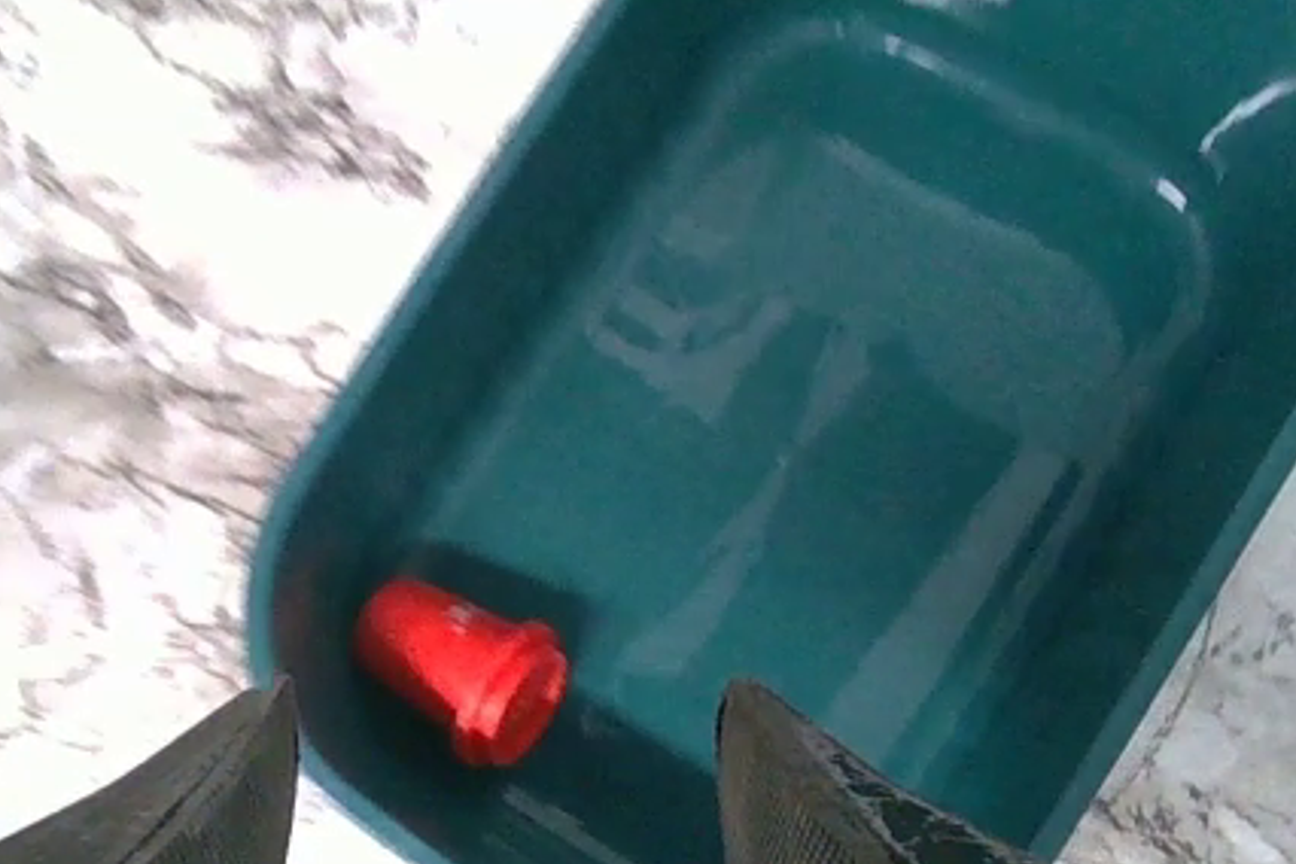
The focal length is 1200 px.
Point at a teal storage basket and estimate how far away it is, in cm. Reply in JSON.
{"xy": [1248, 22], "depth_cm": 24.5}
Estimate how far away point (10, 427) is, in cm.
32.4
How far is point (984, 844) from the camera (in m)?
0.09
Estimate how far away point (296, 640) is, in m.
0.25
